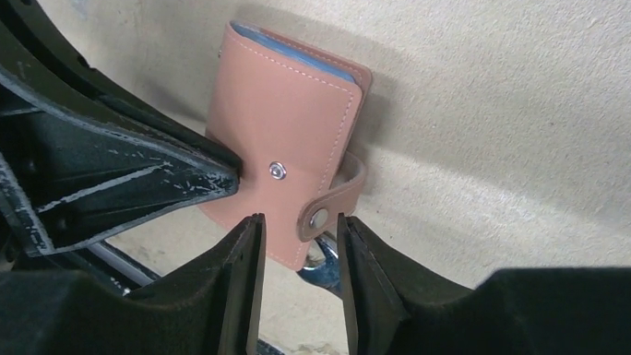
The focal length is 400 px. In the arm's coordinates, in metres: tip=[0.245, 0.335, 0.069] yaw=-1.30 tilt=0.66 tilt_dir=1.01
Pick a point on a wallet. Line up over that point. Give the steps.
Wallet: pixel (290, 91)
Going straight down, the gripper lands at: (340, 198)
Gap right in the picture ≈ -0.020 m
Gap up in the picture ≈ 0.048 m
Picture right, in the arm's axes = (cos(yaw), sin(yaw)) = (cos(-1.30), sin(-1.30)) = (0.267, -0.964)
Picture up, in the arm's axes = (-sin(yaw), cos(yaw)) = (0.964, 0.267)
Move = gap right × picture right + gap up × picture up = -0.020 × (0.267, -0.964) + 0.048 × (0.964, 0.267) = (0.041, 0.032) m
New position = tip + move = (0.245, 0.335) + (0.041, 0.032) = (0.286, 0.367) m
Length of the move = √(0.041² + 0.032²) = 0.052 m
Lined up to begin with (within 0.02 m)? 0.052 ≥ 0.02, so no
